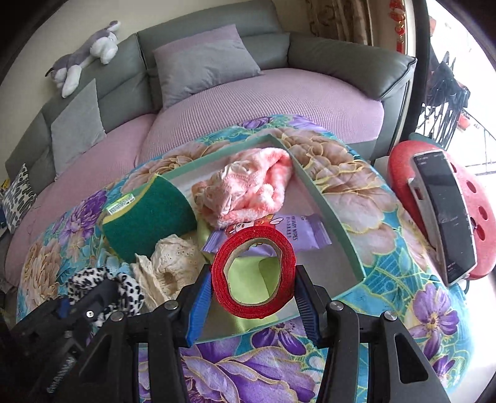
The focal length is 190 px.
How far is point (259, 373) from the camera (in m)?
0.131
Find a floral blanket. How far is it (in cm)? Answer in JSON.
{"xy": [271, 364], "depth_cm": 13.5}
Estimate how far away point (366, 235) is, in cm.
16.3
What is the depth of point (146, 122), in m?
0.670
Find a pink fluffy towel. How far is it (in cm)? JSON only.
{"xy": [248, 189], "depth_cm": 17.0}
